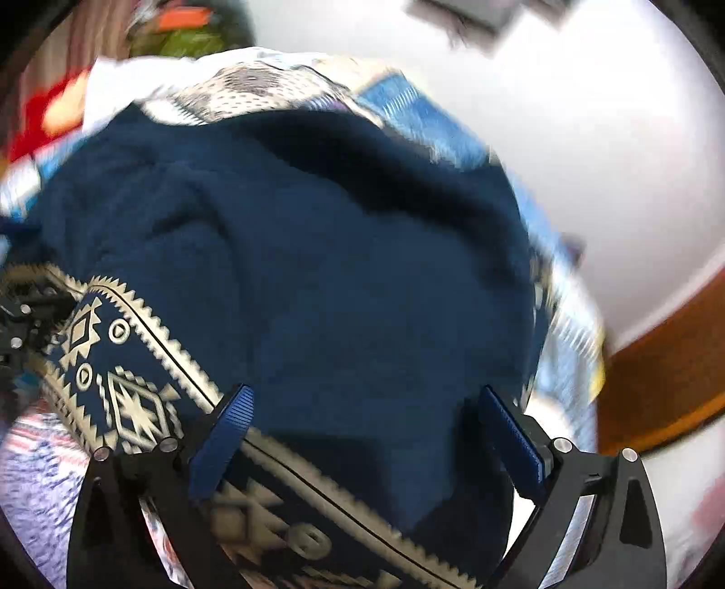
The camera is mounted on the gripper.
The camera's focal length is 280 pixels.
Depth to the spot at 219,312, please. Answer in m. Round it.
Around 0.11m.
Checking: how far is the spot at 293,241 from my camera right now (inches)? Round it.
It's roughly 5in from the lens.
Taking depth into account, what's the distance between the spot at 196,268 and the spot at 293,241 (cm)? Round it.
My estimate is 5cm.
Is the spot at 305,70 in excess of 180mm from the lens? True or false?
true
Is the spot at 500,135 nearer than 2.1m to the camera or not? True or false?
true
